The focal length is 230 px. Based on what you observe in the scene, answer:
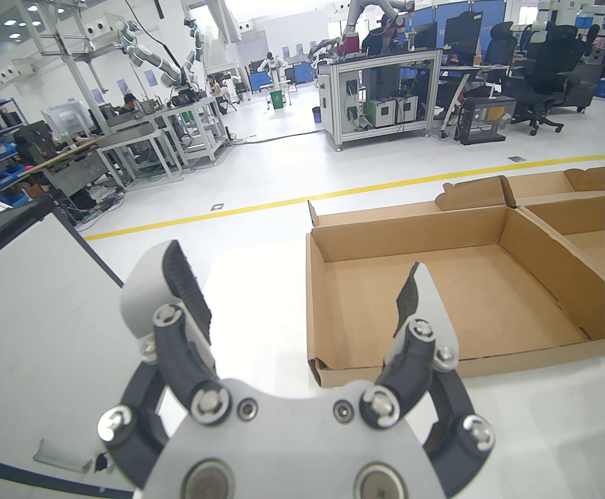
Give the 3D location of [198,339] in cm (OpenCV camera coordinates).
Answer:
(-3.5, 3.2, 8.2)

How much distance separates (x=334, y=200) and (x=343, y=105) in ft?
4.961

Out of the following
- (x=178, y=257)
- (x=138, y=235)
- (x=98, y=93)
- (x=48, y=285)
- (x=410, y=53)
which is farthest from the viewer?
(x=98, y=93)

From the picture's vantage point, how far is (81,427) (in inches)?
14.01

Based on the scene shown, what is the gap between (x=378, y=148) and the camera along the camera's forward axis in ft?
8.934

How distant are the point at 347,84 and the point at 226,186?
1867mm

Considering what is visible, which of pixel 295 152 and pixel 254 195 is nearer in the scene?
pixel 254 195

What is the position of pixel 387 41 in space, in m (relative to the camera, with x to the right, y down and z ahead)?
(1.072, -2.438, 2.444)

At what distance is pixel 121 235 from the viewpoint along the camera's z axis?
2238 mm

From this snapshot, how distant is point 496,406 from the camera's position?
201mm

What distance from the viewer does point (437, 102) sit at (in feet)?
9.315

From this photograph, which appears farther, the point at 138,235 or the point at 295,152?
the point at 295,152

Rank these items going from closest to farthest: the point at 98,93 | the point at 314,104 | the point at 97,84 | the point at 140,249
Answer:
the point at 140,249, the point at 97,84, the point at 98,93, the point at 314,104

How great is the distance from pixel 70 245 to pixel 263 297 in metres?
0.398

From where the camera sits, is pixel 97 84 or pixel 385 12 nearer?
pixel 385 12

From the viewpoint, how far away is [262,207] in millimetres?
2149

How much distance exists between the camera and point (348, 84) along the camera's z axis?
2591mm

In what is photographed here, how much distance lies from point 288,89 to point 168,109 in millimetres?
3760

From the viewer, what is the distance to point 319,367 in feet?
0.689

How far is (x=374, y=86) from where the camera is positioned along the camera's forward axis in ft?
8.987

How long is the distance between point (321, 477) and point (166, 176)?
13.003 feet

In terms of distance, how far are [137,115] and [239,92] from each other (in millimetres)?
3687

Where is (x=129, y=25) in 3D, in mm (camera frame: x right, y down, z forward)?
(-1948, -2668, 2365)
